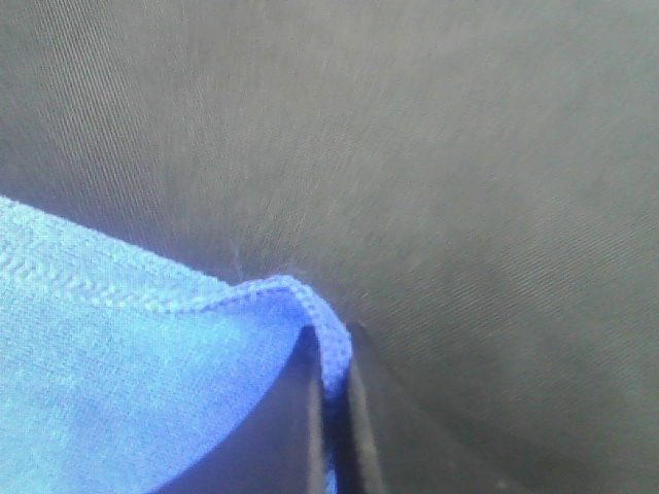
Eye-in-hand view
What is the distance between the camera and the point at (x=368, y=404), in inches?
3.2 inches.

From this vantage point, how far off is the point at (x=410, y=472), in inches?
2.5 inches.

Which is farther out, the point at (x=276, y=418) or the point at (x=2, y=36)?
The point at (x=2, y=36).

